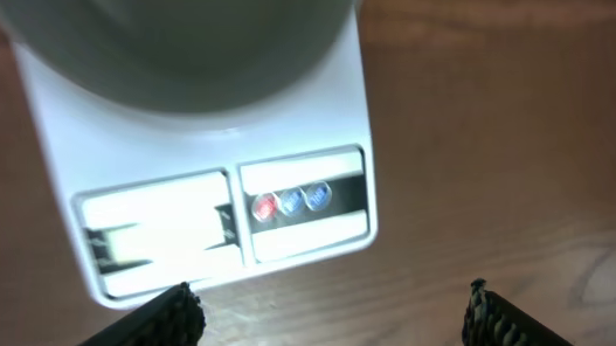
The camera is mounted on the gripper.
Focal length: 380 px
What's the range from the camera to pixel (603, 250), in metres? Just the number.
0.29

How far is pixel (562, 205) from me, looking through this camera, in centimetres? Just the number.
28

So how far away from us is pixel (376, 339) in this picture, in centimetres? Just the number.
25

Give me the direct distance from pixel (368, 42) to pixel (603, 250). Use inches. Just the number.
10

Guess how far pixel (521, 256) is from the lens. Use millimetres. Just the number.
271

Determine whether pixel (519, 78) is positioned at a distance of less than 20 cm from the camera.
No

